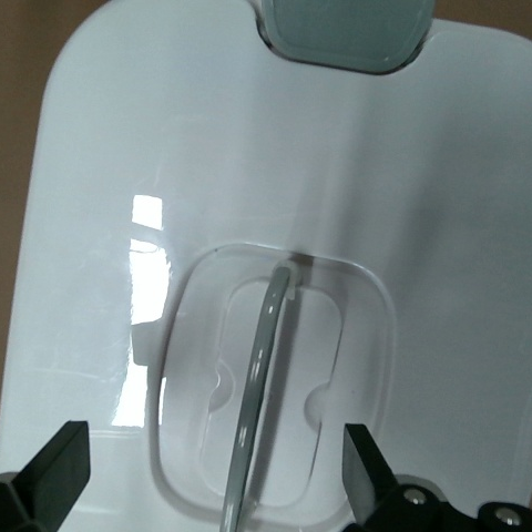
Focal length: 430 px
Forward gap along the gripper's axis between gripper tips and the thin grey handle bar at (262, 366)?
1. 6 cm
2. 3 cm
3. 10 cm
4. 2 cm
2.
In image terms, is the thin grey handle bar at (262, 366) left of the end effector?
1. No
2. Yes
1.
